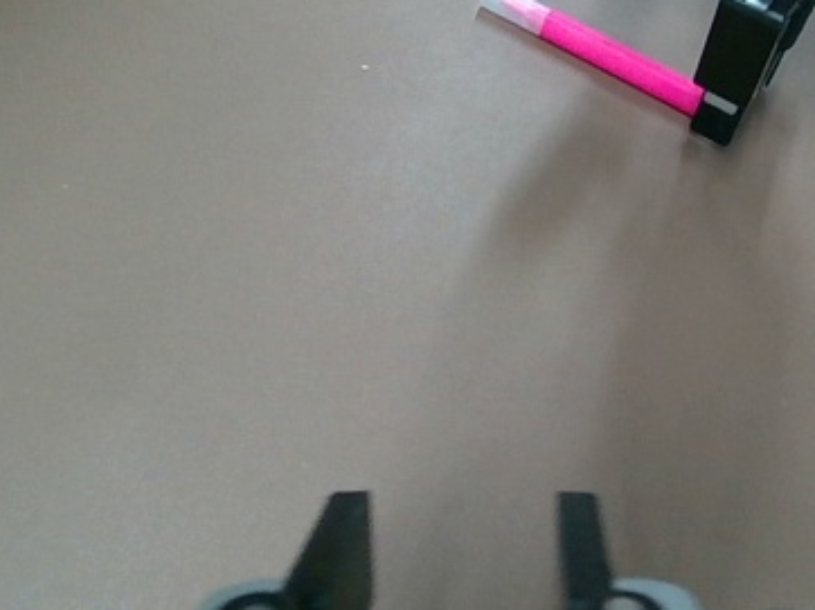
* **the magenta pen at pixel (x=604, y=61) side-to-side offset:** Right by 0.05 m
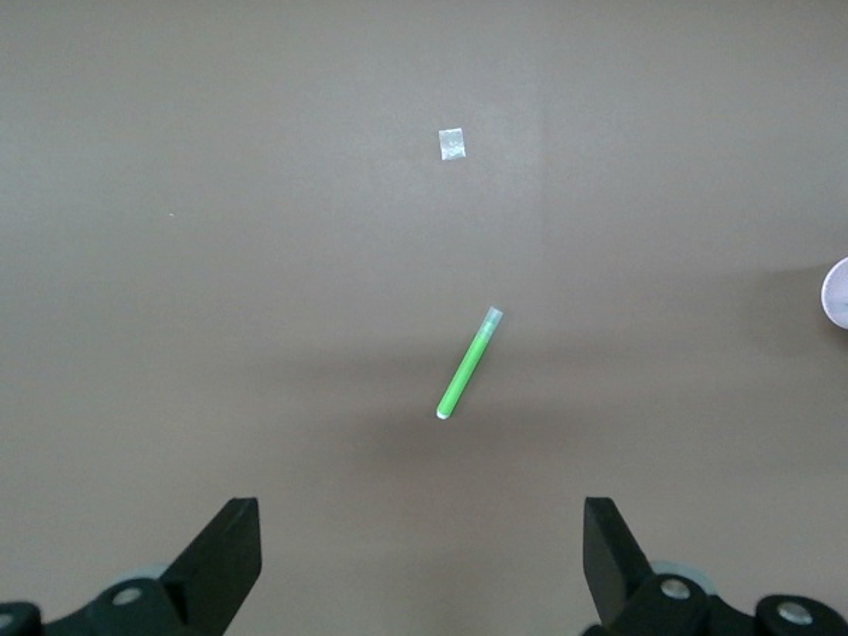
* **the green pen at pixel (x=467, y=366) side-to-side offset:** Right by 0.02 m
